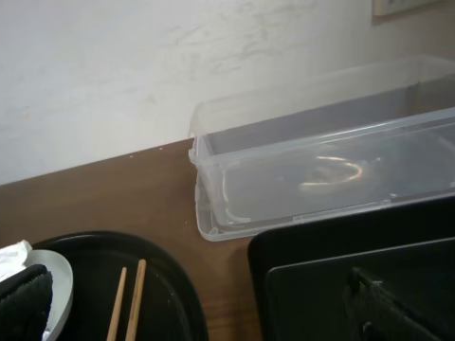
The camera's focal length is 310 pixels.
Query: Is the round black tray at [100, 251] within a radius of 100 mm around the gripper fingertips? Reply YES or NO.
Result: NO
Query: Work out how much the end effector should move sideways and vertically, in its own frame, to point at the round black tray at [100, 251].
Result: left 120 mm, down 180 mm
